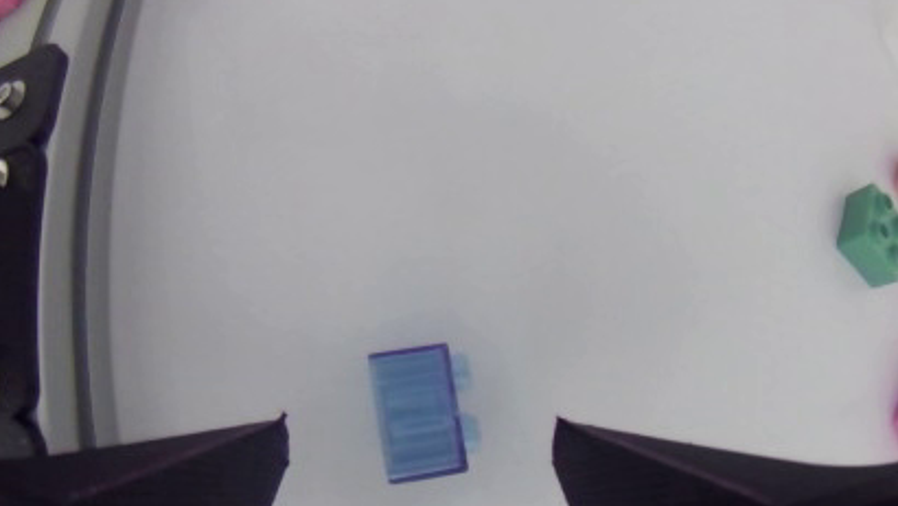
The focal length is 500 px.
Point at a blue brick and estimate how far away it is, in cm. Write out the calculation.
Location: (419, 410)
Edge pixels: (414, 348), (434, 476)
Size in the image = sqrt((434 - 414)**2 + (476 - 348)**2) = 130 px
Physical size ~ 3.1 cm
Depth = focal length * physical size / size in the image = 500 * 3.1 / 130 = 11.9 cm
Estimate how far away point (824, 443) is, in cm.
14.6
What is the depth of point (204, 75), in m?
0.161
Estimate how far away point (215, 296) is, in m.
0.148
